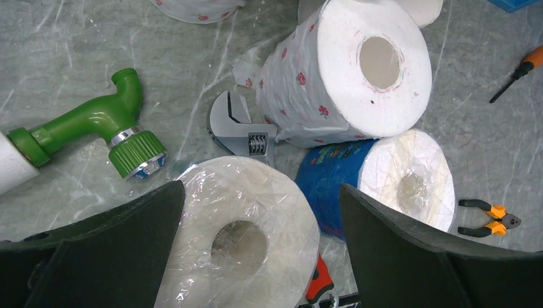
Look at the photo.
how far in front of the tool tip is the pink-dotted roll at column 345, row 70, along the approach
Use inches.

3.3

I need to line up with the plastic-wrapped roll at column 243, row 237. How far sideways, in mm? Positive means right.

-10

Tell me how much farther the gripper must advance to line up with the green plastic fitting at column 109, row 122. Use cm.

6.7

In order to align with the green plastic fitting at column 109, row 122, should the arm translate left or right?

left

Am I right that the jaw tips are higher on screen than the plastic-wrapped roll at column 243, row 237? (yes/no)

yes

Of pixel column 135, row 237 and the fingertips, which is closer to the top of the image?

the fingertips

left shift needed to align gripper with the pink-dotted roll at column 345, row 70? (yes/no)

no

